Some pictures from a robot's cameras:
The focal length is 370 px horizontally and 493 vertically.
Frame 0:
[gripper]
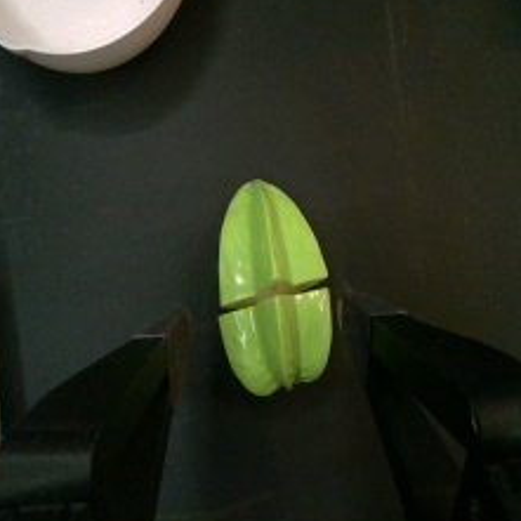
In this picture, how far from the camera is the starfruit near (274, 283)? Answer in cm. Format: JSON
{"estimate_cm": 16.2}
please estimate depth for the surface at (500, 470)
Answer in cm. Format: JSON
{"estimate_cm": 7.2}
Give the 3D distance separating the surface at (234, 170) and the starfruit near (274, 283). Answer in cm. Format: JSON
{"estimate_cm": 6.0}
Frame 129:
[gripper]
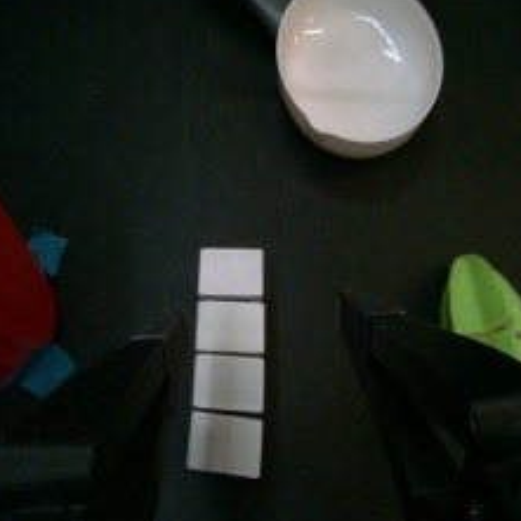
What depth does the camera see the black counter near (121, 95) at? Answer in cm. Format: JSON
{"estimate_cm": 26.9}
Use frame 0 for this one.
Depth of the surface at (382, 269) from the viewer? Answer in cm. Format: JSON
{"estimate_cm": 20.5}
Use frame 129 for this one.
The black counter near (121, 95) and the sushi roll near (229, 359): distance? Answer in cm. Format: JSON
{"estimate_cm": 17.4}
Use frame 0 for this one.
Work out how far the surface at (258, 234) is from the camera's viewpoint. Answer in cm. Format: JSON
{"estimate_cm": 17.0}
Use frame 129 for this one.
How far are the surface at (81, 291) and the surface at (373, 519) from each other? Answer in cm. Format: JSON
{"estimate_cm": 20.4}
